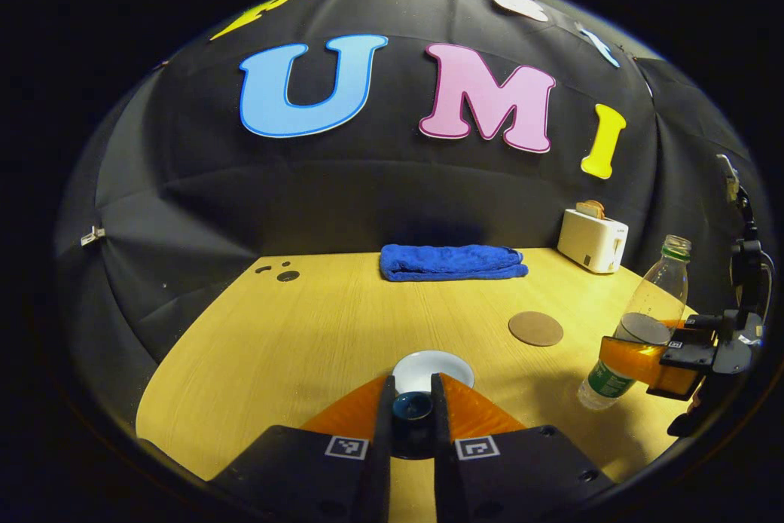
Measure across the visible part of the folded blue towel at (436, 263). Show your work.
Physical size: about 34.8 cm
Endpoints: (379, 263), (522, 263)
Size in pixels = 522 - 379 = 143 px
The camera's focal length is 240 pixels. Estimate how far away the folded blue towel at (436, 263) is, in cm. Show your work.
Distance = focal length * physical size / size in pixels = 240 * 34.8 / 143 = 58.4 cm
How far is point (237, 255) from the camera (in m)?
0.582
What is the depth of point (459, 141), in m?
0.487
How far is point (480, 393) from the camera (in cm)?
24.5
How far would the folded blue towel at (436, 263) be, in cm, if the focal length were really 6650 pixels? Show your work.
Distance = focal length * physical size / size in pixels = 6650 * 34.8 / 143 = 1618.3 cm
